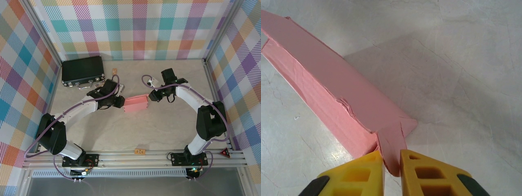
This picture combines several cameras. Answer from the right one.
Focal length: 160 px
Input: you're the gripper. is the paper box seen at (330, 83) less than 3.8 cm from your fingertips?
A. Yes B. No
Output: B
